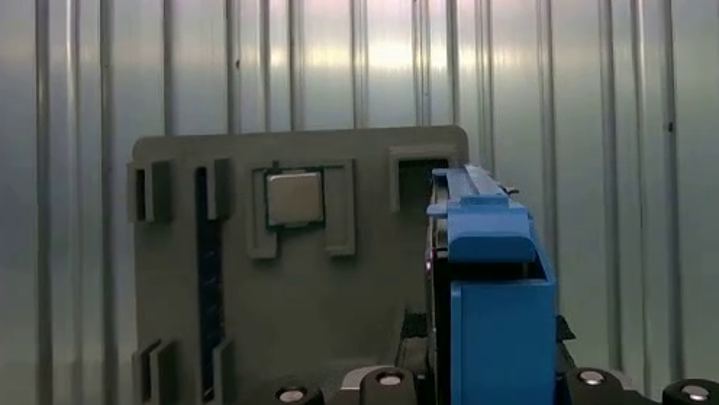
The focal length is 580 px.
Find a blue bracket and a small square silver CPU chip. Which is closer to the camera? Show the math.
Blue bracket: pixel (502, 321), depth: about 11.0 cm
Small square silver CPU chip: pixel (293, 192), depth: about 34.7 cm
Compare the depths: 11.0 < 34.7
Answer: blue bracket
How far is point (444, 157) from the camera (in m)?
0.35
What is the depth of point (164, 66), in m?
0.36
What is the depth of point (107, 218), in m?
0.36
